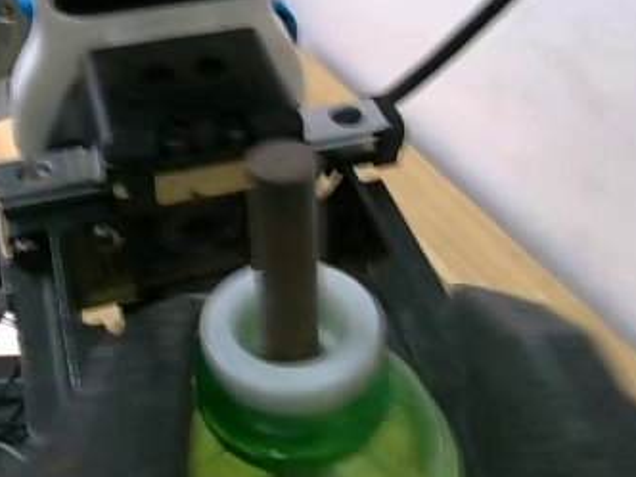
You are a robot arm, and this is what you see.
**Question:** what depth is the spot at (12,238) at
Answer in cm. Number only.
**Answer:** 13.0

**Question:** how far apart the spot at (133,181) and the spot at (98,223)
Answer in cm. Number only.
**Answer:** 1.3

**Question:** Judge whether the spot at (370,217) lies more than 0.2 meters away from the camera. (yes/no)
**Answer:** no

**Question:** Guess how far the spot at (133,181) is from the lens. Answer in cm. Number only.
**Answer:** 12.7

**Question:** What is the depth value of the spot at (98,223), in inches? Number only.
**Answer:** 5.3

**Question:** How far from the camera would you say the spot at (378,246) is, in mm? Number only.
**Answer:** 148

